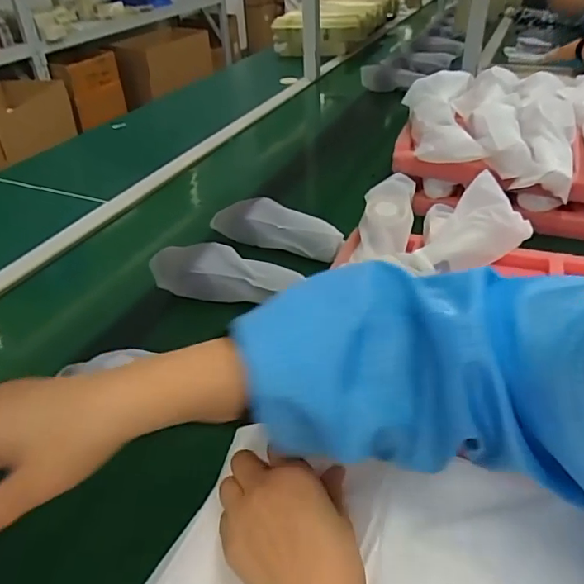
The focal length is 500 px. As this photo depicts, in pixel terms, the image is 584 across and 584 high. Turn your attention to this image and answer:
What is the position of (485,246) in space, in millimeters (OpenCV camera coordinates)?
(205, -49, 528)

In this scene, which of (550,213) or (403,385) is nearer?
(403,385)

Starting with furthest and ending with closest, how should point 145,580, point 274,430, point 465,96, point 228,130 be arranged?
1. point 228,130
2. point 465,96
3. point 145,580
4. point 274,430

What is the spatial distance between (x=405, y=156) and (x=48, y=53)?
2032mm

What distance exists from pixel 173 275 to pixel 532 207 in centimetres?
50.2

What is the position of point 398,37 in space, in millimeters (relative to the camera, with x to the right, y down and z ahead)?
(395, -942, 1819)

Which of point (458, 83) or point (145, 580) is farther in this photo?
point (458, 83)

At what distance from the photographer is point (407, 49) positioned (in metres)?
1.324

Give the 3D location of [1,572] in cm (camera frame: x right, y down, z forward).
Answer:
(-20.6, 19.8, 36.5)

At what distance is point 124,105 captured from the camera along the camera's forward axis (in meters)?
2.509

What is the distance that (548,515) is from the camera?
344 millimetres

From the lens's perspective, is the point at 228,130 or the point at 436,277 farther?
the point at 228,130

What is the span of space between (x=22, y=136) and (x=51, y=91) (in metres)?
0.225

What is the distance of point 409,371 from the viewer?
32.9cm

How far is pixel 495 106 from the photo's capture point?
717 millimetres

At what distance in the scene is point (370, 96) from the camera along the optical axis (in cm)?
125.0

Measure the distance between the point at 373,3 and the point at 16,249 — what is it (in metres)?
1.369

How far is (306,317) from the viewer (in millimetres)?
328

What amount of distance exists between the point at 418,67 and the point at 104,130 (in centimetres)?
80.4

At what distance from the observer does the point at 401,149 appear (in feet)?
2.395

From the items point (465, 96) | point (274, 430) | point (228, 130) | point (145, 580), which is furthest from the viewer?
point (228, 130)

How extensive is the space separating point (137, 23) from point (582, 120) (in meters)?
2.323

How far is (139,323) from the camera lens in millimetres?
588
